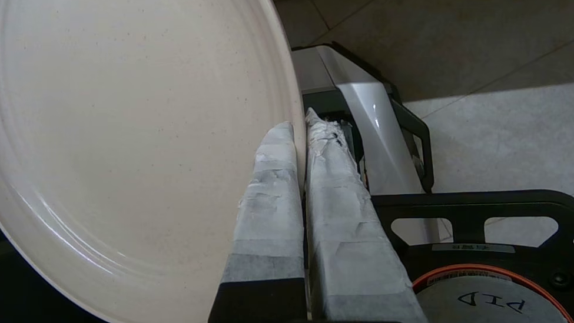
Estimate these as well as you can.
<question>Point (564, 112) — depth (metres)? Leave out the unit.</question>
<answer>0.931</answer>
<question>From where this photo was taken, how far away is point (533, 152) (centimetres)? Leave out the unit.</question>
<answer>98.6</answer>
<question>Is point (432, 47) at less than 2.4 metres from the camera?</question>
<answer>Yes.</answer>
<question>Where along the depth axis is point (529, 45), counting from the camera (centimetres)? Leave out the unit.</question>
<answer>91.3</answer>
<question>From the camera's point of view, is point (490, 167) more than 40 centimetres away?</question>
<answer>Yes.</answer>
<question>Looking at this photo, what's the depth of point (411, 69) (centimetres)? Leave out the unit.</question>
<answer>102.6</answer>
